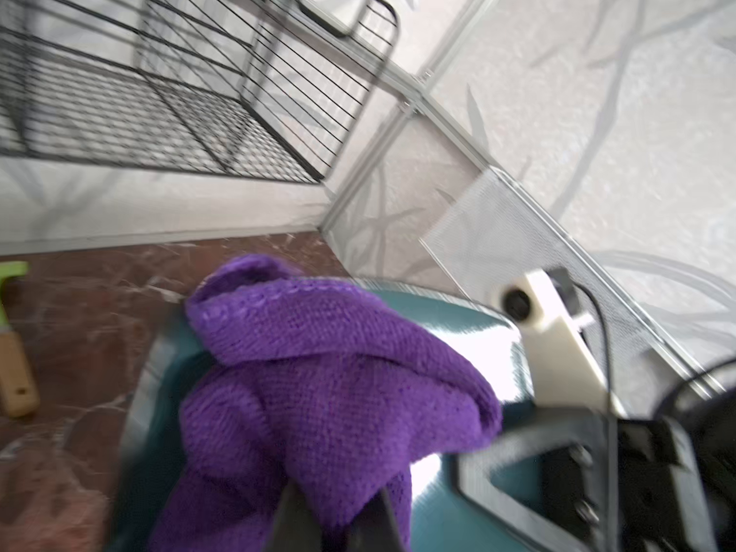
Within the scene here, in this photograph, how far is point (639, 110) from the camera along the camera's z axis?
0.571 m

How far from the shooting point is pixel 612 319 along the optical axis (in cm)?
60.4

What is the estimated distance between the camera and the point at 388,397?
7.5 cm

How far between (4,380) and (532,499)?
440mm

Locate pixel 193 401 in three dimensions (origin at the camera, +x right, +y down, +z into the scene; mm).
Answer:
(-44, 30, 79)

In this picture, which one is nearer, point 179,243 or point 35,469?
point 35,469

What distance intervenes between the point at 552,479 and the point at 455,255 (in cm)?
60.0

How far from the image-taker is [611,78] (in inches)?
22.86

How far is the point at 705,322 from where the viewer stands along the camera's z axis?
0.572 m

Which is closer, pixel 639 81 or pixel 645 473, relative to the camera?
pixel 645 473

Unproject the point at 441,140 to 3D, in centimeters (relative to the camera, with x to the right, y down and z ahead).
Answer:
(15.5, -27.6, 72.6)

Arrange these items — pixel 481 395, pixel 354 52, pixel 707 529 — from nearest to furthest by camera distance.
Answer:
pixel 481 395 < pixel 707 529 < pixel 354 52

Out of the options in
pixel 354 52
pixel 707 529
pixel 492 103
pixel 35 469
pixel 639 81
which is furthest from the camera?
pixel 492 103

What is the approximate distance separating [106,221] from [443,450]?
1.883ft

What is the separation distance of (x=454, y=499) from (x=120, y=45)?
1.445 feet

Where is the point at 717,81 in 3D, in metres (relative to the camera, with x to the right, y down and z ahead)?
(0.500, -0.264, 0.525)

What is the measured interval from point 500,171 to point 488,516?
59.8 cm

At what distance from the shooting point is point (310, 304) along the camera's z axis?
82mm

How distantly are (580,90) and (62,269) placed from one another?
84.8cm

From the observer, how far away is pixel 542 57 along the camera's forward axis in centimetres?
62.2

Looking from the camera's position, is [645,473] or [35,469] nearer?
[645,473]

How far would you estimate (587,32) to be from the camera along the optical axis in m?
0.586

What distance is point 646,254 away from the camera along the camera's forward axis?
0.595 meters
